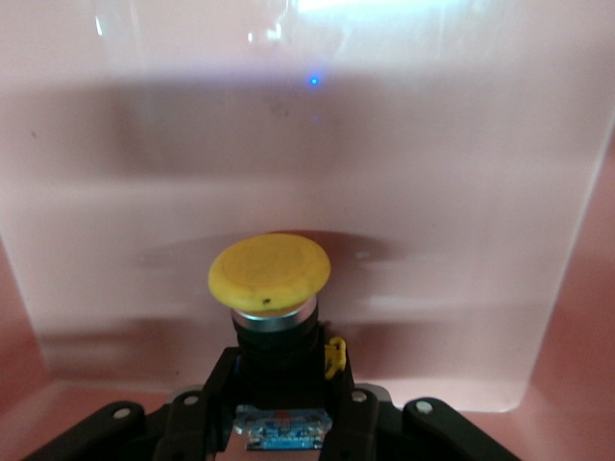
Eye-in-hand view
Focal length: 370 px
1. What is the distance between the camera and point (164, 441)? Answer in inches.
roughly 3.6 inches
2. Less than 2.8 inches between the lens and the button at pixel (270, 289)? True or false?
false
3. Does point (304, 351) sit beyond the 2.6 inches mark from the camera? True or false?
true
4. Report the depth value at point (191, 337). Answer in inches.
roughly 6.4 inches
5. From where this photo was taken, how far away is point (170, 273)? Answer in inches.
roughly 5.9 inches
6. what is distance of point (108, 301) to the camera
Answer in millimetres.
roughly 158 millimetres
